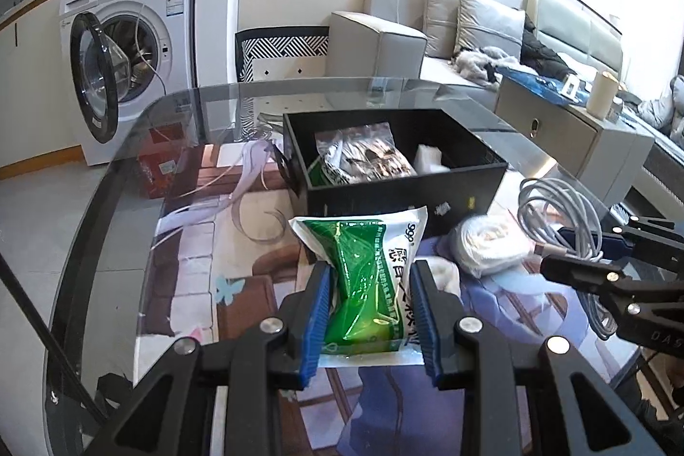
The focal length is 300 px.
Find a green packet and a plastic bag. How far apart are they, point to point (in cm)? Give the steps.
Green packet: at (370, 251), depth ≈ 12.6 cm
Plastic bag: at (354, 154), depth ≈ 26.4 cm
Difference across the image ≈ 6.2 cm
Depth difference = 26.4 − 12.6 = 13.8 cm
Straight-line distance = √(difference across the image² + depth difference²) = √(6.2² + 13.8²) = 15.1 cm
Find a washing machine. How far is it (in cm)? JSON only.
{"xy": [167, 52], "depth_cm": 79.8}
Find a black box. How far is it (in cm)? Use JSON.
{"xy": [452, 195], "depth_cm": 23.6}
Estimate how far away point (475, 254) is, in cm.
22.3
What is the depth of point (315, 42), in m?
1.491
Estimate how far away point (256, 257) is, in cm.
22.0
